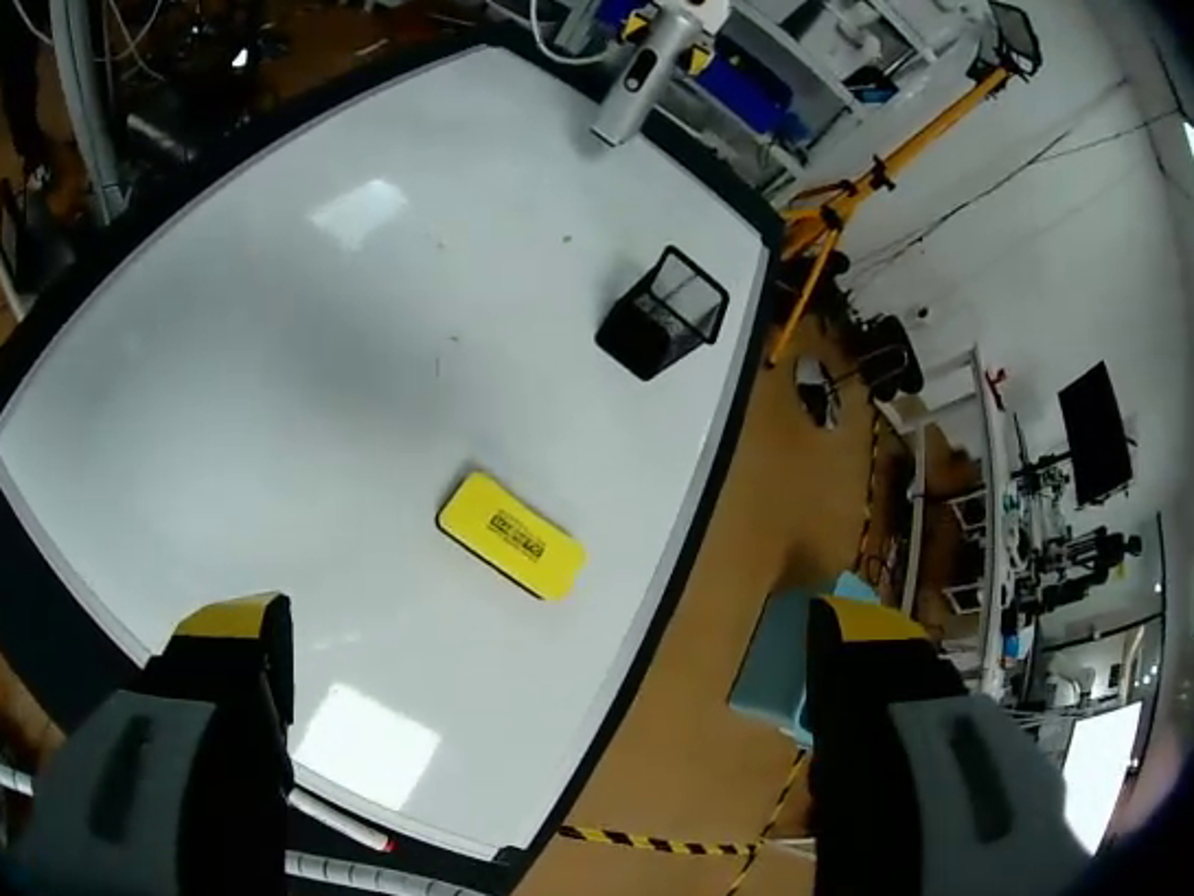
Considering the location of the small black basket at pixel x=643, y=345, what displacement along the camera's left/right, up/down and forward/back would the yellow eraser at pixel x=483, y=515 need to reach it? [m]
0.141 m right, 0.140 m up, 0.132 m forward
The small black basket at pixel x=643, y=345 narrower than 0.13 m? (Y/N)
Y
